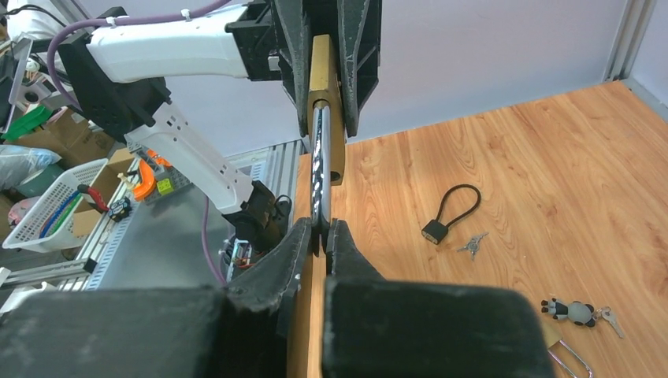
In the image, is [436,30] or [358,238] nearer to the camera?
[358,238]

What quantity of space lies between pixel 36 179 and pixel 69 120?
55.8cm

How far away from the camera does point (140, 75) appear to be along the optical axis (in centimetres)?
38.4

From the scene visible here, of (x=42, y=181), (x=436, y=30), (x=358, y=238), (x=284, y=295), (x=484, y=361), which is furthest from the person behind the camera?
(x=42, y=181)

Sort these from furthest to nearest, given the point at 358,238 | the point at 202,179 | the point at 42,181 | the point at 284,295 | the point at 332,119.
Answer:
the point at 42,181
the point at 358,238
the point at 202,179
the point at 332,119
the point at 284,295

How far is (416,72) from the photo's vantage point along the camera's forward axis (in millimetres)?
741

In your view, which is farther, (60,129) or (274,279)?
(60,129)

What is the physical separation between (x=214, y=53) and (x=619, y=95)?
2.517 ft

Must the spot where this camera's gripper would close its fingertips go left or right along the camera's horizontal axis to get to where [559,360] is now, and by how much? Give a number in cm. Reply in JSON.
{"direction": "right", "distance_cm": 29.2}

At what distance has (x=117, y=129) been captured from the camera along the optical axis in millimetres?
441

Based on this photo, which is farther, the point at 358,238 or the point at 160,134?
the point at 358,238

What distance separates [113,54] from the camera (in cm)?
36.7

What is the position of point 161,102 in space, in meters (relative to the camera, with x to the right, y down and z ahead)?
(-0.231, -0.115, 0.458)

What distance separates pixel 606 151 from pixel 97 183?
1.37 m

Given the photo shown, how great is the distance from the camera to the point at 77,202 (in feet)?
3.48

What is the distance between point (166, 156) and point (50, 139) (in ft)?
9.26

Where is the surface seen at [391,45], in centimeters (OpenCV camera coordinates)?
(12.7, -29.4, 69.7)

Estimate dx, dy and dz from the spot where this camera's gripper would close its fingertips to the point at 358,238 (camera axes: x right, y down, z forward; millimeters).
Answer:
(59, 78, 484)

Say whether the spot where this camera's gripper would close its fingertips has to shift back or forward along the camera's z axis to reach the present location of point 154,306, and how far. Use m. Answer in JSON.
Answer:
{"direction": "back", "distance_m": 0.116}

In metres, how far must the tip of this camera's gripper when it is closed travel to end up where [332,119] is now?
0.05

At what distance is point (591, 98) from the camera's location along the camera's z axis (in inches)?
26.95

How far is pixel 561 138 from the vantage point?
2.096 ft

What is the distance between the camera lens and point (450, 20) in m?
0.66

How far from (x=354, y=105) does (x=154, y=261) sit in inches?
29.19

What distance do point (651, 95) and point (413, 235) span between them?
0.55 metres

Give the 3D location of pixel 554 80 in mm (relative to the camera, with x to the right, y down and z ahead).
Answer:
(503, -239, 751)

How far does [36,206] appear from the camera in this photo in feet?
3.85
